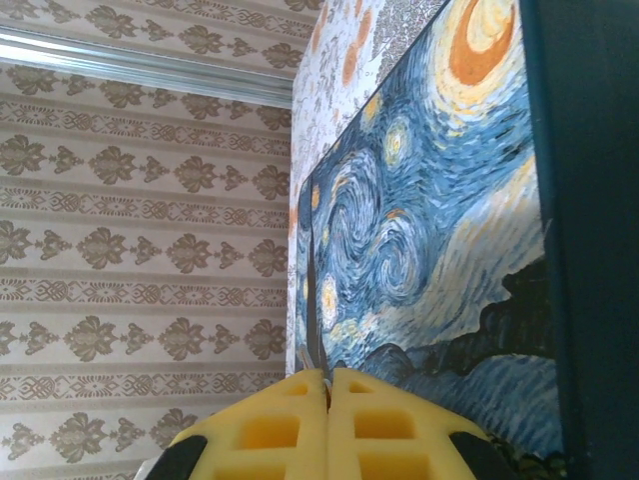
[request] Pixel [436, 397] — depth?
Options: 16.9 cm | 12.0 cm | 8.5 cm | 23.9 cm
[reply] 8.5 cm
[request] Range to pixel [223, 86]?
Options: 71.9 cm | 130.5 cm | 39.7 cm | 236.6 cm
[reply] 71.9 cm
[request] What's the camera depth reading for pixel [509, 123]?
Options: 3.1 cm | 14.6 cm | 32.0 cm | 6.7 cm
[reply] 6.7 cm
